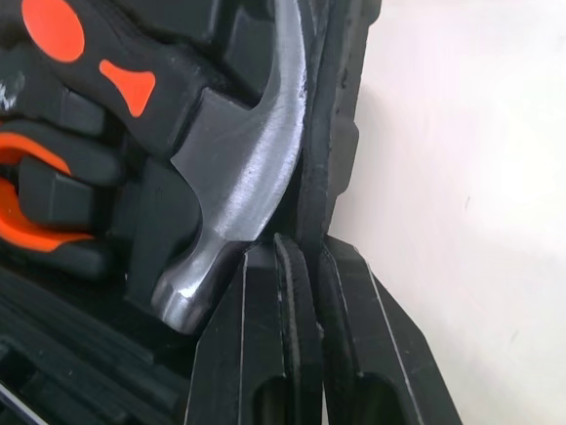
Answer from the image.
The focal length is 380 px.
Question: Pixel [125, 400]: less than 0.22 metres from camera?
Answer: Yes.

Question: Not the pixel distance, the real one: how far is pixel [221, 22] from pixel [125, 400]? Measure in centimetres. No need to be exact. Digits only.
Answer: 11

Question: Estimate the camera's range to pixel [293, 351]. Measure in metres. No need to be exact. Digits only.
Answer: 0.06

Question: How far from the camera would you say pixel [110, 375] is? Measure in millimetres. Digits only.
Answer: 113

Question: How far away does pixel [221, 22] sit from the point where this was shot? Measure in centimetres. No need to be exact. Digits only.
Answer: 10

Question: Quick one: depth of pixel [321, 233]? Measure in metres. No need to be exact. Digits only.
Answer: 0.09

